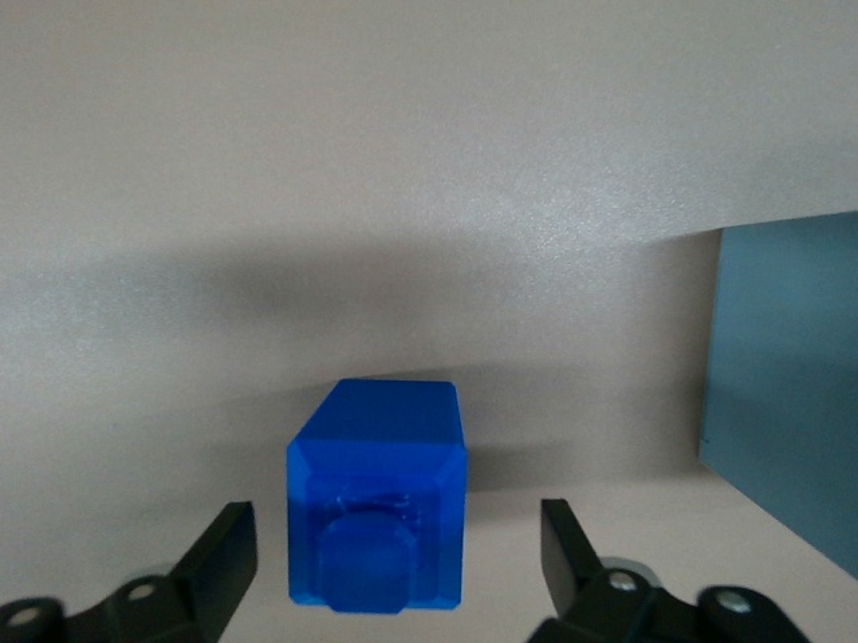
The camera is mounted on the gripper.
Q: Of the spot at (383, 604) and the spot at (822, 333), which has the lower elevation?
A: the spot at (822, 333)
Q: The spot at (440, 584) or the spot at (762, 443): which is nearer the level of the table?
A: the spot at (762, 443)
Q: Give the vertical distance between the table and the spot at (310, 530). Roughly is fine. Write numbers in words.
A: three inches
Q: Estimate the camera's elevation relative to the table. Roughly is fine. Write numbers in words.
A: eight inches
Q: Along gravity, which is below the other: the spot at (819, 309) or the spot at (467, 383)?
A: the spot at (467, 383)
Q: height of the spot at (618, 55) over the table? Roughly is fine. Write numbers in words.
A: zero inches
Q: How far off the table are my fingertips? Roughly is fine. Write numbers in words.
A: two inches
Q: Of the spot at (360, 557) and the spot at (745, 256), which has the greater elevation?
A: the spot at (360, 557)
